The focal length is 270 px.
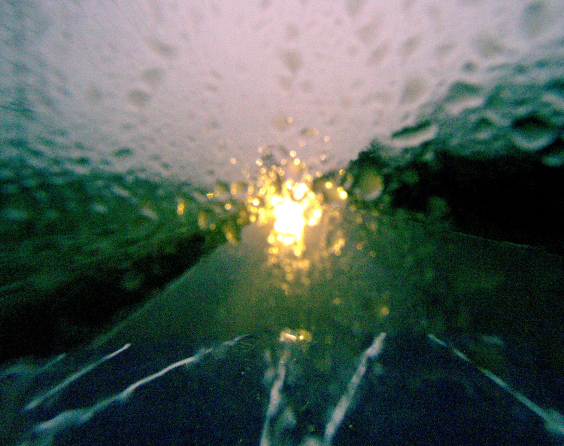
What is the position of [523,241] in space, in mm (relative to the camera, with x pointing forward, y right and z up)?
(7691, 7023, -523)

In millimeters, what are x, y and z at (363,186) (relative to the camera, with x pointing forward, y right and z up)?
(36249, 11215, 5011)

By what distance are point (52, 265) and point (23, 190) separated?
21.3 metres

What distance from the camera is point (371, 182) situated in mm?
34013

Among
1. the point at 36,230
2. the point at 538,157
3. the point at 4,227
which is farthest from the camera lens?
the point at 4,227

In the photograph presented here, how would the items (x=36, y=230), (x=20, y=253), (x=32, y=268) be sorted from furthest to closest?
(x=36, y=230)
(x=20, y=253)
(x=32, y=268)

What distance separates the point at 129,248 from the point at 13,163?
16.0 metres

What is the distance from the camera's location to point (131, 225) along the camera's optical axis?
2713cm

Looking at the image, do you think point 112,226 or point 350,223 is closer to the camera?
point 350,223

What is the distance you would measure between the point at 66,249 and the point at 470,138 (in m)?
25.2

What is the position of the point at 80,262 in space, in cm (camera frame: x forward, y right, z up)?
(1266, -881, -165)

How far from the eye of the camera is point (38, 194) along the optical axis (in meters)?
26.9

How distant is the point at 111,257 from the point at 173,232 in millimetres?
7685

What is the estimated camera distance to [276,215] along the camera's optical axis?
299 cm

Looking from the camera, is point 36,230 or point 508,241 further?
point 36,230

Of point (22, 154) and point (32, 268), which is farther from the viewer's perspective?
point (22, 154)

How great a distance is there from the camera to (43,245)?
17.5 meters

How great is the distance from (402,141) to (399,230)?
25.8 metres

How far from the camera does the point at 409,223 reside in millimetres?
12825

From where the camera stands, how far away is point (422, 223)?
41.5 ft

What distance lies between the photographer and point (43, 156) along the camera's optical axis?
1021 inches

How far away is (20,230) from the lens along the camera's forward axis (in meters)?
25.6

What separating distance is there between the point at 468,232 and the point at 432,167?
32.9 ft
